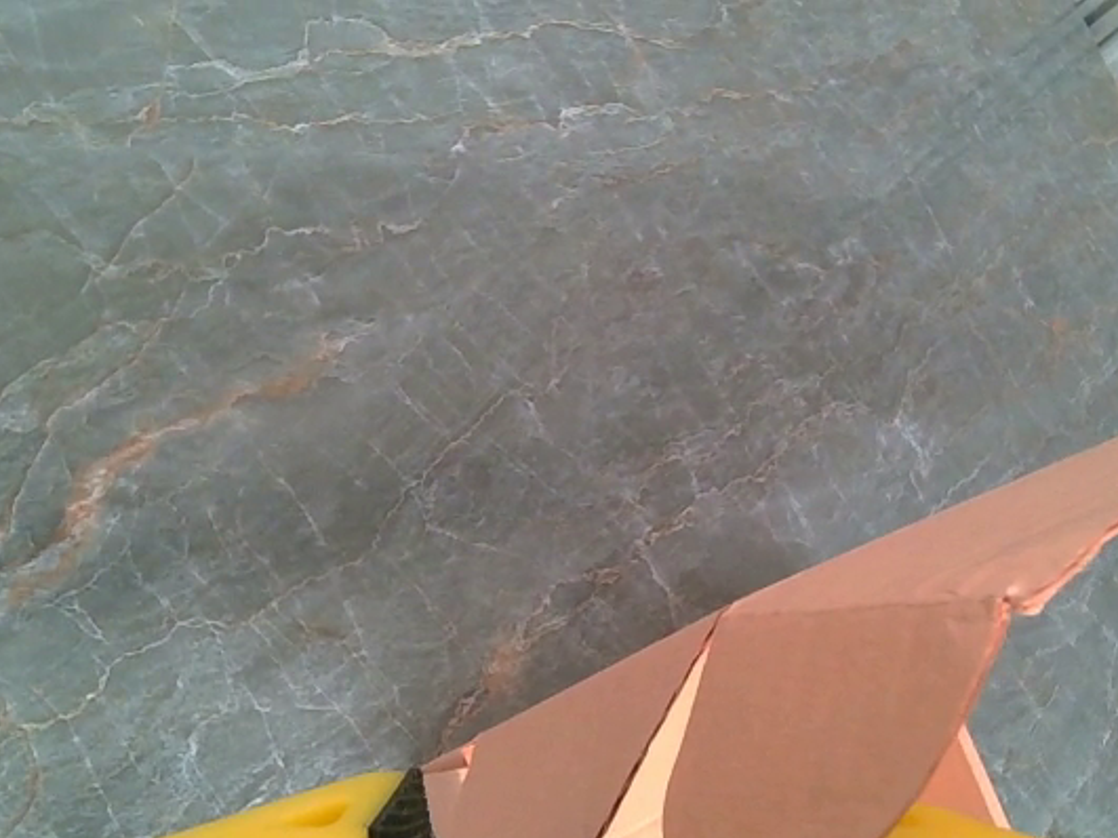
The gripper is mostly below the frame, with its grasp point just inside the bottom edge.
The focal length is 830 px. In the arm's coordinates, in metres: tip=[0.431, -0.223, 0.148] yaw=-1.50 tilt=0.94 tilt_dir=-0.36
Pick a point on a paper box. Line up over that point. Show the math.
Paper box: pixel (693, 792)
Going straight down, the gripper lands at: (598, 811)
Offset right in the picture ≈ 0.000 m
Offset up in the picture ≈ 0.002 m
Picture right, in the arm's axes = (cos(yaw), sin(yaw)) = (cos(-1.50), sin(-1.50)) = (0.071, -0.997)
Picture up, in the arm's axes = (-sin(yaw), cos(yaw)) = (0.997, 0.071)
Move = offset right * picture right + offset up * picture up = 0.000 * (0.071, -0.997) + 0.002 * (0.997, 0.071) = (0.002, 0.000) m
Goal = tip + move = (0.431, -0.223) + (0.002, 0.000) = (0.433, -0.223) m
Length of the move = sqrt(0.002^2 + 0.000^2) = 0.002 m
Lined up before the move (within 0.02 m)? 0.002 < 0.02, so yes
